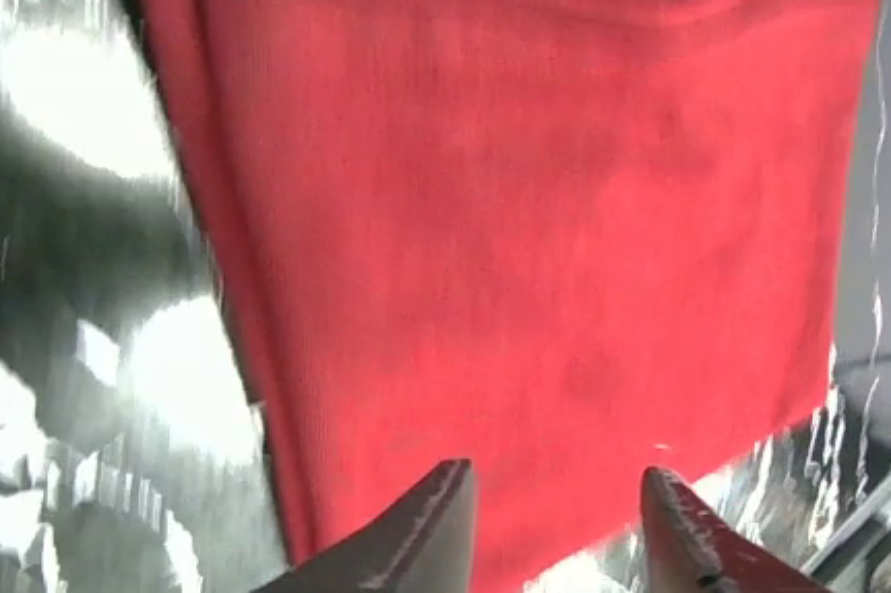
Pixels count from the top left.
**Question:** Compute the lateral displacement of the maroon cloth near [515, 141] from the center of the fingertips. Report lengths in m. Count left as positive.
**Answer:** 0.012

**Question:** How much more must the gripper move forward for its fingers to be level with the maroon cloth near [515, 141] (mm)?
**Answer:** 103

